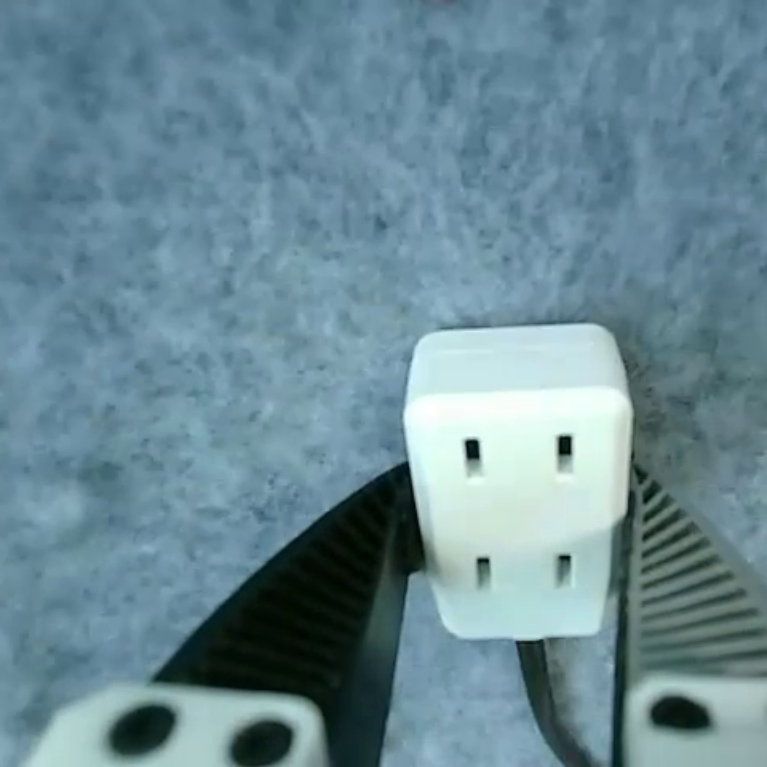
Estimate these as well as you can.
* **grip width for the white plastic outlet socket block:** 31 mm
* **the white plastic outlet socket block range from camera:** 96 mm
